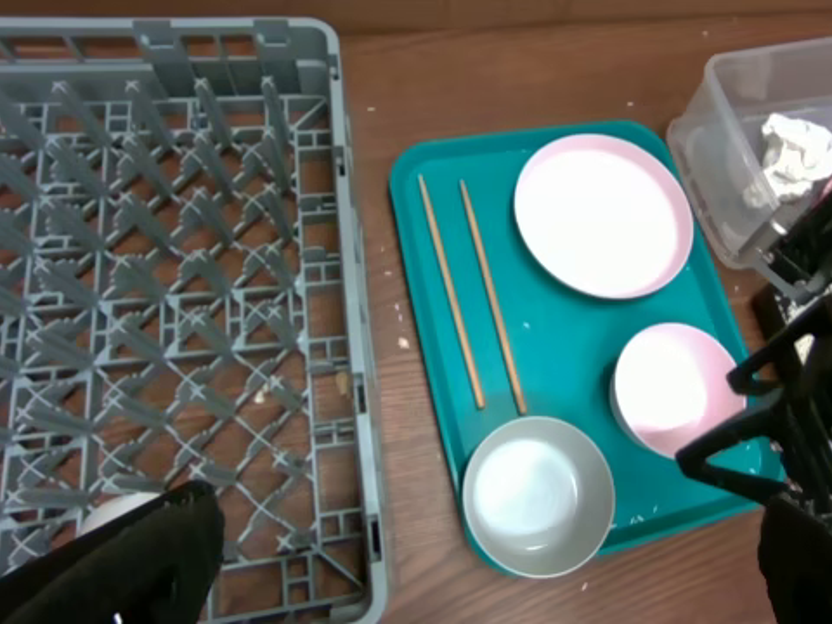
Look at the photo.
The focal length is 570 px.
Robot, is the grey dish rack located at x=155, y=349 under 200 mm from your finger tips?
no

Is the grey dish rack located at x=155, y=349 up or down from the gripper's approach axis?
down

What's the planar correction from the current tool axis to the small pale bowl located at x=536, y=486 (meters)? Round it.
0.04 m right, then 0.27 m down

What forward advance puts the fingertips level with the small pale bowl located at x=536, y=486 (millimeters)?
about 293 mm

